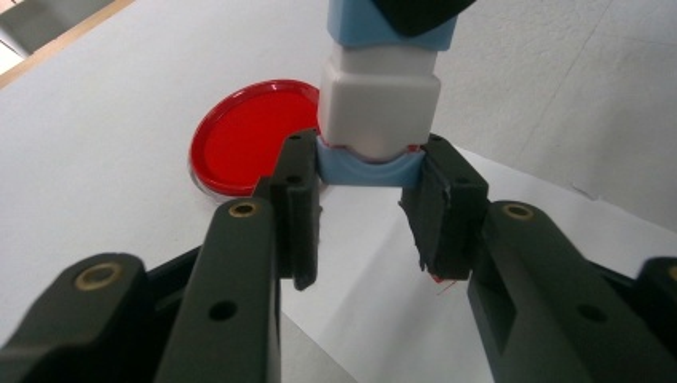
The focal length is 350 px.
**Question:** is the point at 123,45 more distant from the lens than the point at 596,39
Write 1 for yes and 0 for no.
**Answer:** 1

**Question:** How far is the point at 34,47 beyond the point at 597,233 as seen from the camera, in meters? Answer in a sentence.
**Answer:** My estimate is 1.131 m.

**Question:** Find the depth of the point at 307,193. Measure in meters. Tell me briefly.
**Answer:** 0.075 m or so.

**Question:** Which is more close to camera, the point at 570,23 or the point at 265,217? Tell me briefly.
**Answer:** The point at 265,217, I think.

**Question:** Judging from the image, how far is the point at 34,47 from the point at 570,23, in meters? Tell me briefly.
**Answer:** 1.688 m

